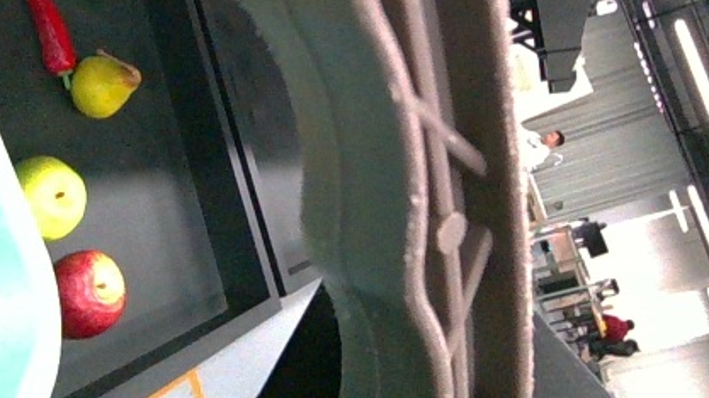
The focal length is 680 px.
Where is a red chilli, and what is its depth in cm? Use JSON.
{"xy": [58, 53], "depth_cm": 72.8}
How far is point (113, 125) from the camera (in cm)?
82.4
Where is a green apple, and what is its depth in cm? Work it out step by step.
Position in the image: (55, 189)
Endpoints: (41, 156), (71, 231)
Apparent size = √((71 − 41)² + (231 − 156)²) = 81 px
True size ≈ 7.3 cm
Depth = focal length × true size / apparent size = 680 × 7.3 / 81 = 61.3 cm
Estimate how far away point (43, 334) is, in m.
0.228
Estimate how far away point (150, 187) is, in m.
0.860
